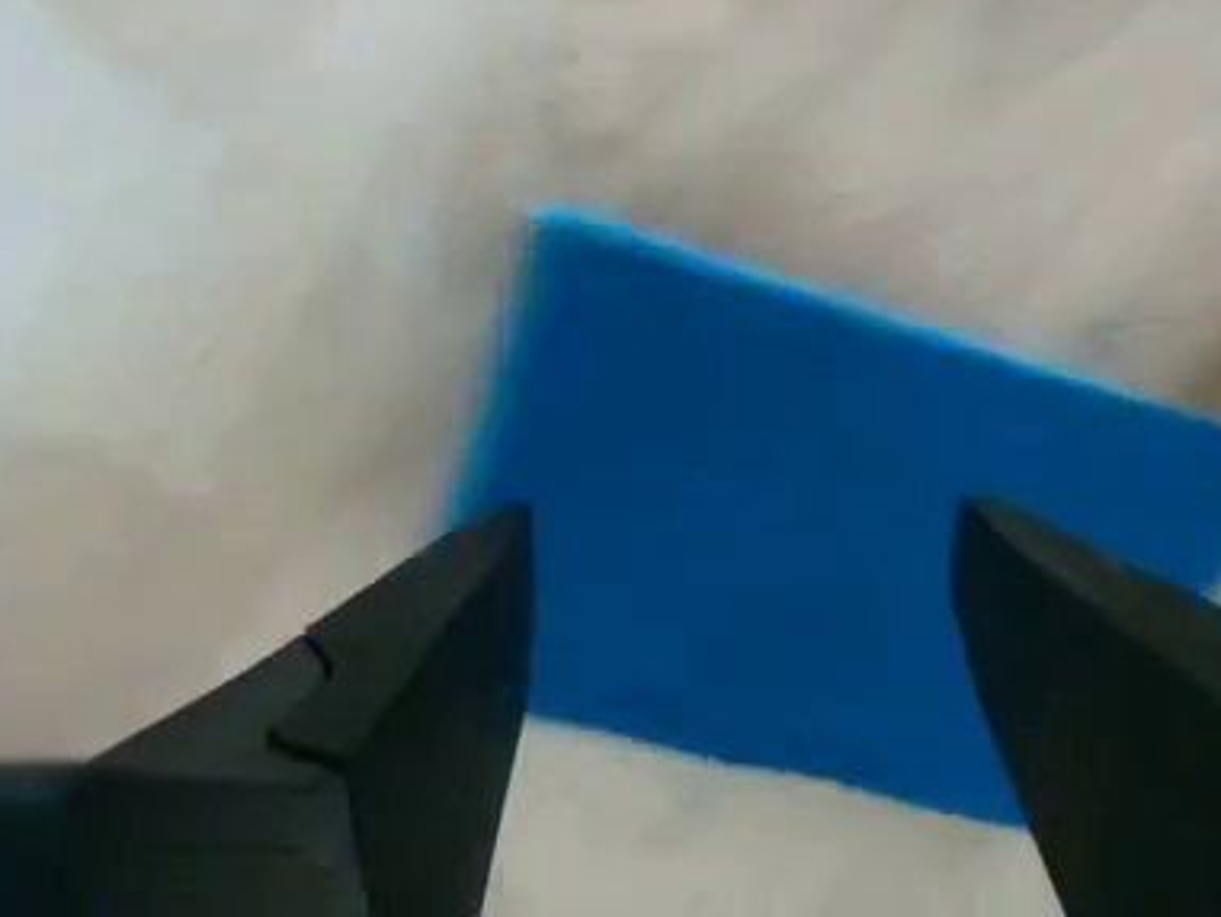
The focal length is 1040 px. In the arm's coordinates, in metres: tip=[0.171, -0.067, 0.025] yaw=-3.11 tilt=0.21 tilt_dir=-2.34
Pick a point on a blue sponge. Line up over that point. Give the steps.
Blue sponge: at (741, 434)
Spot straight below the gripper: (675, 436)
Offset right in the image ~ 0.009 m
Offset up in the image ~ 0.000 m
Image right, in the arm's axes = (cos(yaw), sin(yaw)) = (cos(-3.11), sin(-3.11)) = (-1.000, -0.032)
Image up, in the arm's axes = (-sin(yaw), cos(yaw)) = (0.032, -1.000)
Move = offset right * image right + offset up * image up = 0.009 * (-1.000, -0.032) + 0.000 * (0.032, -1.000) = (-0.009, 0.000) m
New position = tip + move = (0.171, -0.067) + (-0.009, 0.000) = (0.162, -0.067) m
Length of the move = sqrt((-0.009)**2 + 0.000**2) = 0.009 m
Lined up before moving (within 0.02 m)? 0.009 < 0.02, so yes
